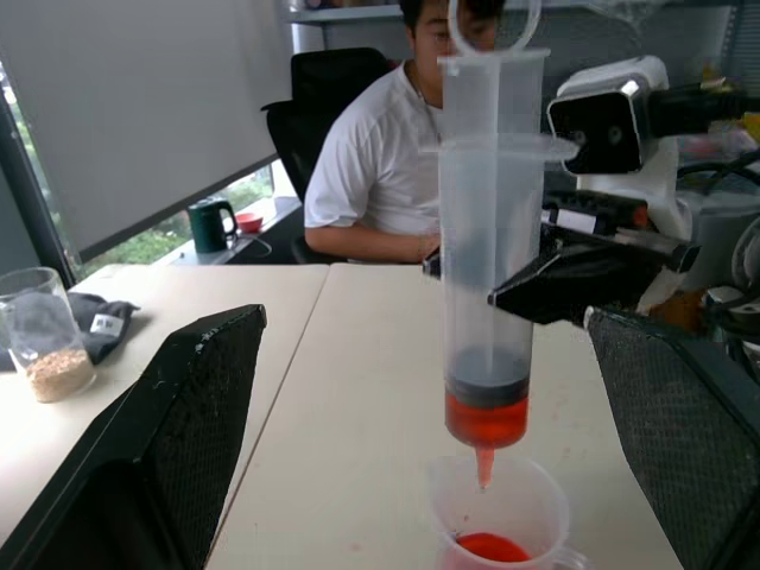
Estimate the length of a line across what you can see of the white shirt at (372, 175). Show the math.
Real span ~ 30.3 cm
Edge pixels: (372, 226), (373, 84)
Span in the image = sqrt((373 - 372)**2 + (226 - 84)**2) = 142 px
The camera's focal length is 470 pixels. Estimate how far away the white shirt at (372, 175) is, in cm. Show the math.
Distance from the camera = focal length * real span / span in the image = 470 * 30.3 / 142 = 100.3 cm
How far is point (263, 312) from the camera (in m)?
0.105
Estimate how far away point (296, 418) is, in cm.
45.3
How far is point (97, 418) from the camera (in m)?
0.063
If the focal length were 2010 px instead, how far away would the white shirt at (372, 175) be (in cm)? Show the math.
Distance from the camera = focal length * real span / span in the image = 2010 * 30.3 / 142 = 428.9 cm
